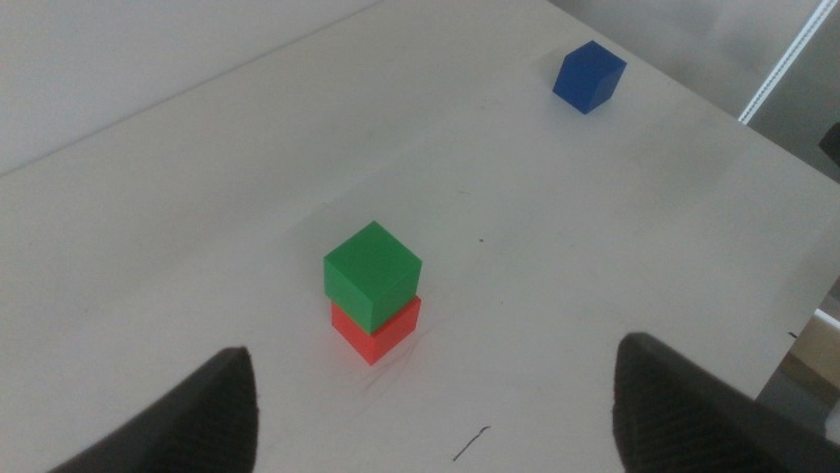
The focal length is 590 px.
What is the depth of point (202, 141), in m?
0.645
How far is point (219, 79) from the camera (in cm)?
68.5
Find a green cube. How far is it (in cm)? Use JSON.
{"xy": [372, 267], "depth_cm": 40.9}
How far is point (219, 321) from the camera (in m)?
0.512
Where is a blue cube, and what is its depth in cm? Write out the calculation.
Position in the image: (593, 66)
Endpoints: (571, 103), (605, 50)
Size in pixels = sqrt((605 - 571)^2 + (103 - 50)^2) = 63 px
Real size ≈ 7.0 cm
Distance from the camera = focal length * real size / size in pixels = 590 * 7.0 / 63 = 65.6 cm
